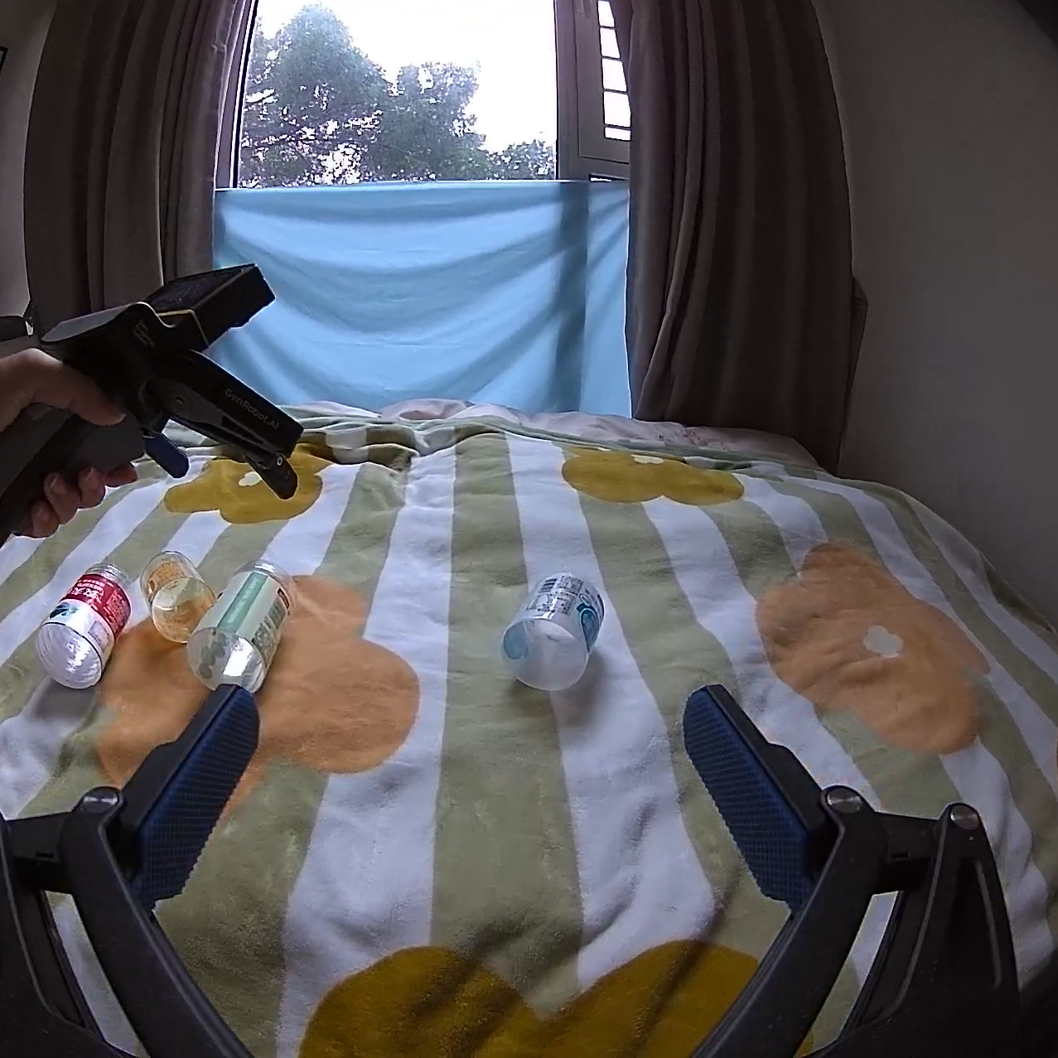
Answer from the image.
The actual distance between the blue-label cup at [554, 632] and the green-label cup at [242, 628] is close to 0.210 metres.
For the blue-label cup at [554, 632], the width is 0.057 metres.
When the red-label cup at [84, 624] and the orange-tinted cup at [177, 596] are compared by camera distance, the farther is the orange-tinted cup.
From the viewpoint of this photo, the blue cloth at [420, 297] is 1.097 metres away.
